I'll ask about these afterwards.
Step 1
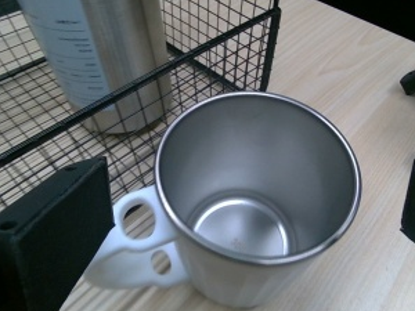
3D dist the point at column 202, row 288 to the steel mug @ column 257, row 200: 65 mm
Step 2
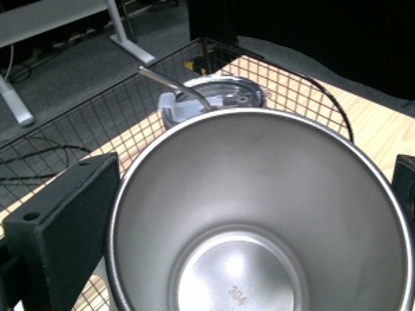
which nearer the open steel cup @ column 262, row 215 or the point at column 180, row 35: The open steel cup @ column 262, row 215
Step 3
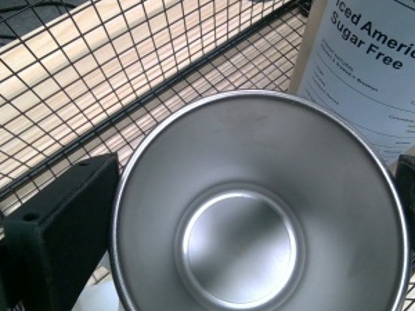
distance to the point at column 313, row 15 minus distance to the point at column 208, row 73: -119 mm
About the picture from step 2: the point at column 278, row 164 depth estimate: 103 mm
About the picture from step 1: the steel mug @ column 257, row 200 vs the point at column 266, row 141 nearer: The point at column 266, row 141
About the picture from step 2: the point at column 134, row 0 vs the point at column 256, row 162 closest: The point at column 256, row 162
